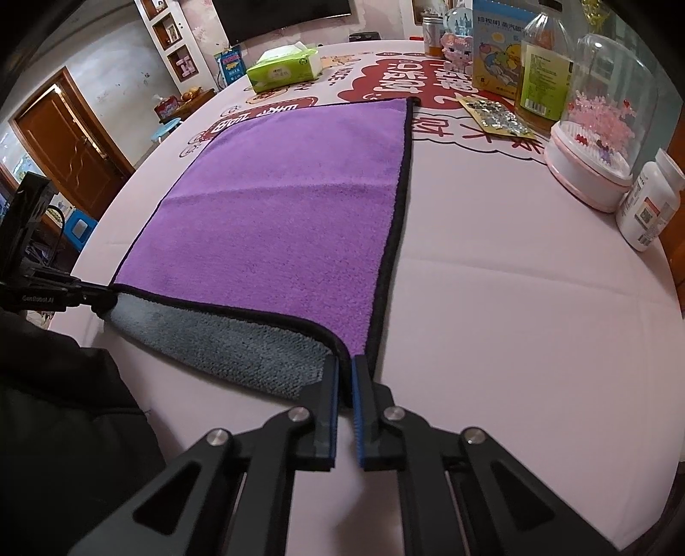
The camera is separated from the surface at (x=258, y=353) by 134 mm.
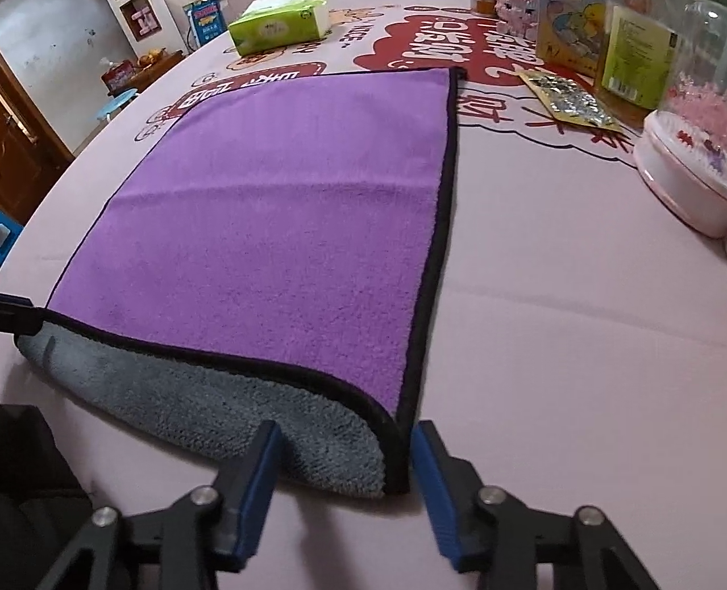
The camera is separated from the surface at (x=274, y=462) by 99 mm.
